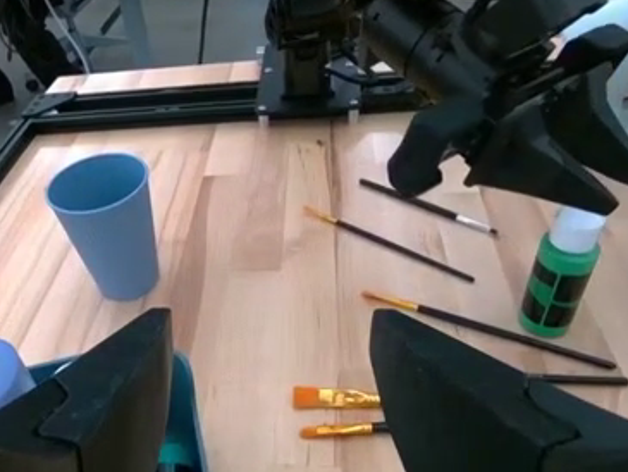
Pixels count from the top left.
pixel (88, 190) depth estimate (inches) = 17.3
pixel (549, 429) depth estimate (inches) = 2.6
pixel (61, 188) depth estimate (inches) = 16.5
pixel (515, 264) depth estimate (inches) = 19.1
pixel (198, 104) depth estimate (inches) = 27.9
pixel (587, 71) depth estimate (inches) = 14.8
